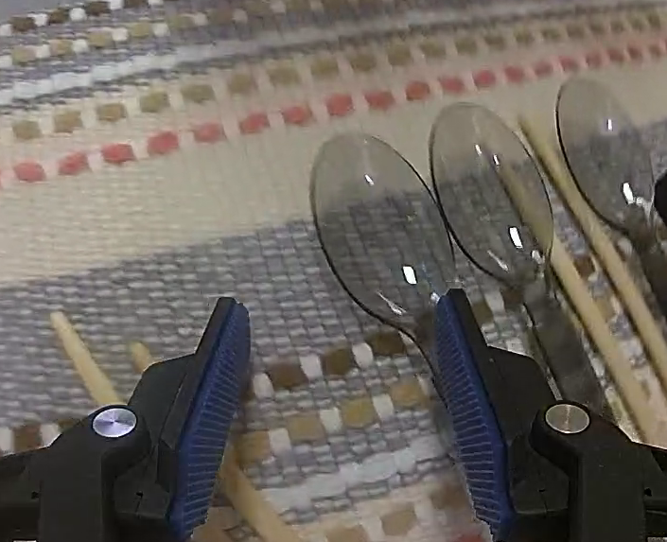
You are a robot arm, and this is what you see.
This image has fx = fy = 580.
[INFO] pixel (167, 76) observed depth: 162 mm
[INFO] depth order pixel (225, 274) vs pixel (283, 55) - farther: pixel (283, 55)
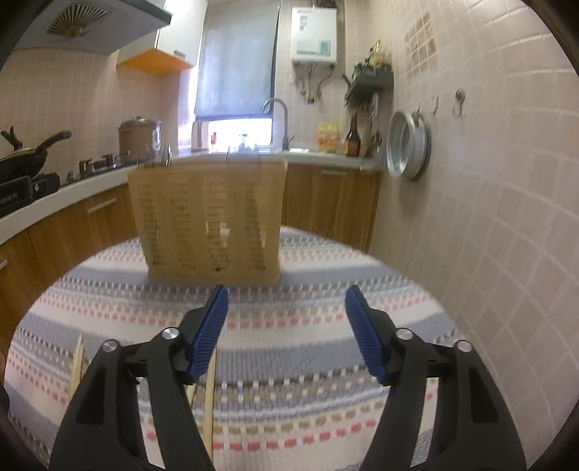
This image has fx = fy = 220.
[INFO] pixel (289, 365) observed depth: 176 mm
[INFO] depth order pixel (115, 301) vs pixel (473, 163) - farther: pixel (473, 163)
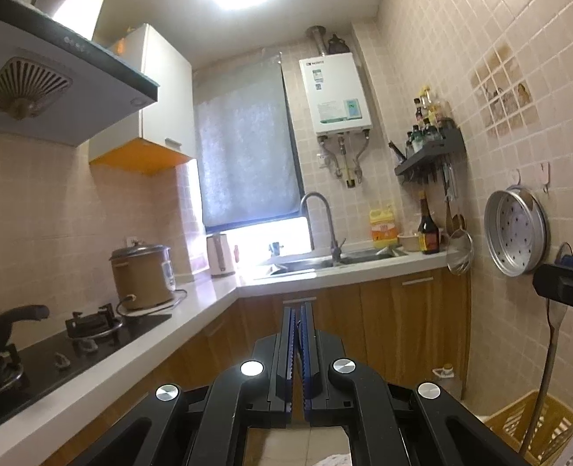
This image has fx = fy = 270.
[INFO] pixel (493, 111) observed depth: 611 mm
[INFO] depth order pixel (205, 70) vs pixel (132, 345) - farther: pixel (205, 70)
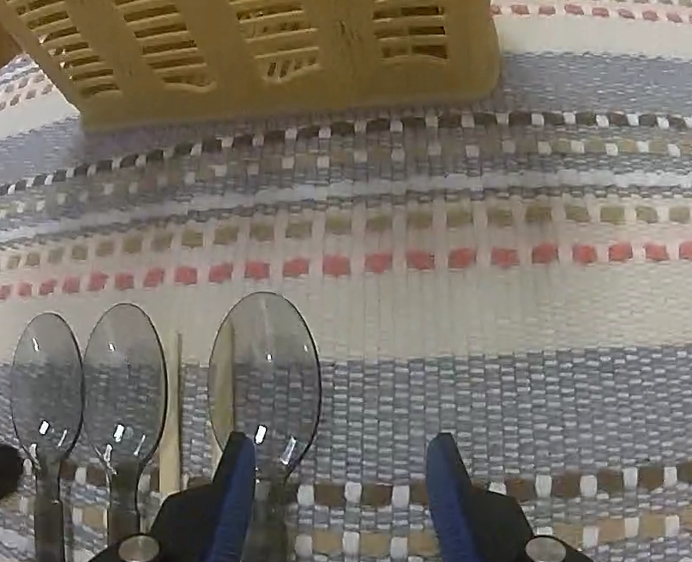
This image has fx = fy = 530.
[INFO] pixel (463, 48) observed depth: 167 mm
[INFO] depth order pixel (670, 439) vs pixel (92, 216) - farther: pixel (92, 216)
